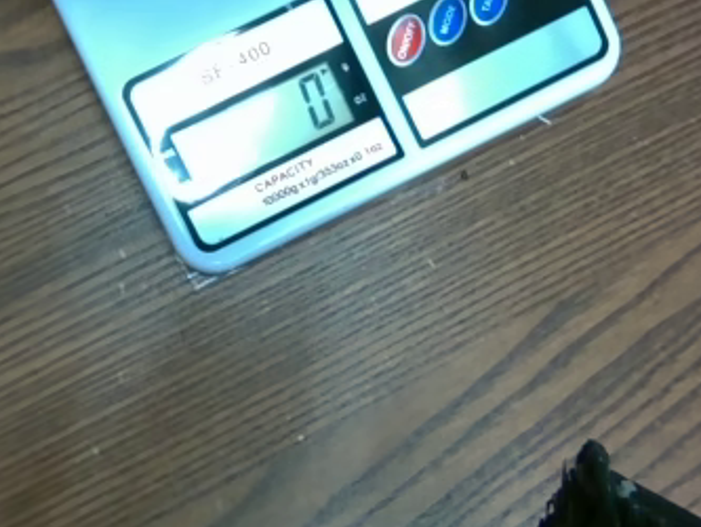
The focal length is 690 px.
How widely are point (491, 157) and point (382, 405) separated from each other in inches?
3.45

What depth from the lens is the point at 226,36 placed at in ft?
0.650

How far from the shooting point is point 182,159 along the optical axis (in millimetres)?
196

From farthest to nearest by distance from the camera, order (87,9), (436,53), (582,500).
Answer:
1. (436,53)
2. (87,9)
3. (582,500)

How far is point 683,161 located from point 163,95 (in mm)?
170

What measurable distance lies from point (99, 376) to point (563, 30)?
7.02 inches

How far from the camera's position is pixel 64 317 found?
20.4 centimetres

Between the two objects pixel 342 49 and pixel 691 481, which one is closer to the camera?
pixel 342 49

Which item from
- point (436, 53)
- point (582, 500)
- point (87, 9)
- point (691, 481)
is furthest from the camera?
point (691, 481)

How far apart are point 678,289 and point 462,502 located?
0.098 metres

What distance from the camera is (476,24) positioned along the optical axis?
215mm

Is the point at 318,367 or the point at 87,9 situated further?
the point at 318,367

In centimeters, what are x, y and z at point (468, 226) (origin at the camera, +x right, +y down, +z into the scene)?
(3.7, -1.2, 22.8)

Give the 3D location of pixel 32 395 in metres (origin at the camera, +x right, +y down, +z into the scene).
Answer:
(-0.098, 0.041, 0.200)

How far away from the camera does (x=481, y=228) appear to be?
0.751ft

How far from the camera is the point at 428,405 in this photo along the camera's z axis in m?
0.222

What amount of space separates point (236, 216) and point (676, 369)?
0.489ft

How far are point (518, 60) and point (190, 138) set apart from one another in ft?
0.338

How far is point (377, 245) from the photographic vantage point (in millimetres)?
223

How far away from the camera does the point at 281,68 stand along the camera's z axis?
0.202 metres

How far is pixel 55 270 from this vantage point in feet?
0.669

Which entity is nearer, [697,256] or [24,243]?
[24,243]

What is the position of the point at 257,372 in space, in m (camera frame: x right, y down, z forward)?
(-0.029, 0.034, 0.213)
